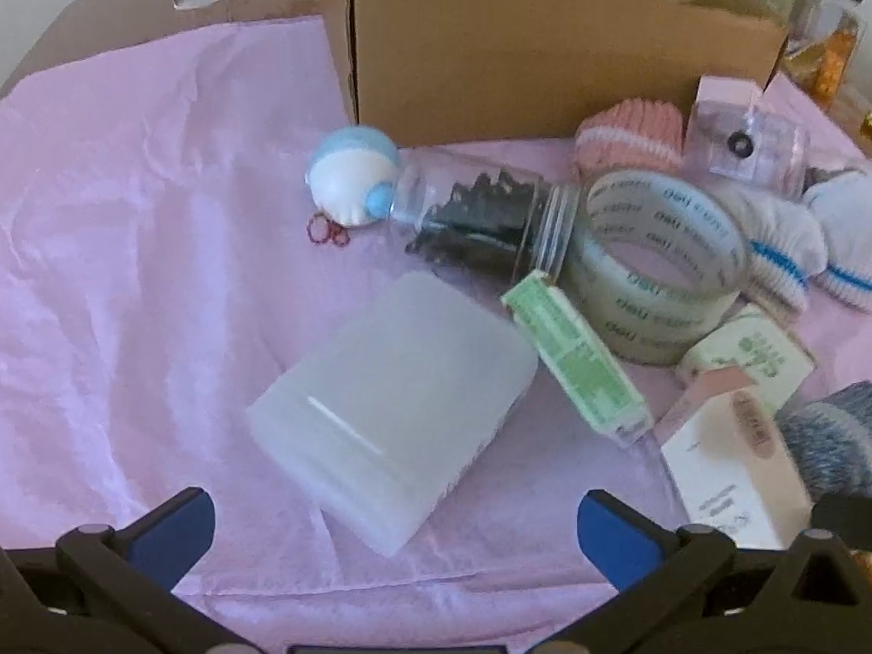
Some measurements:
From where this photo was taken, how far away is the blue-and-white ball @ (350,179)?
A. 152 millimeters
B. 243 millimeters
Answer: B
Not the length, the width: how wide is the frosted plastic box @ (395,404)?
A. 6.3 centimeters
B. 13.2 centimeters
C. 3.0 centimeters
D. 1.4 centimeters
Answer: A
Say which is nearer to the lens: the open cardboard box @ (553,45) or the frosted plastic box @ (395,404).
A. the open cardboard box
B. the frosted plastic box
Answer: B
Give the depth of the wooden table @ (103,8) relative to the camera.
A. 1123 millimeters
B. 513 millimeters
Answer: B
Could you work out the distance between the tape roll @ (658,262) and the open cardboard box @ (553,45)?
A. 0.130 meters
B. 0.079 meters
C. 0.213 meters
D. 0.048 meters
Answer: A
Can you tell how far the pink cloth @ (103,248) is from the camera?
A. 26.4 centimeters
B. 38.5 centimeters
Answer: A
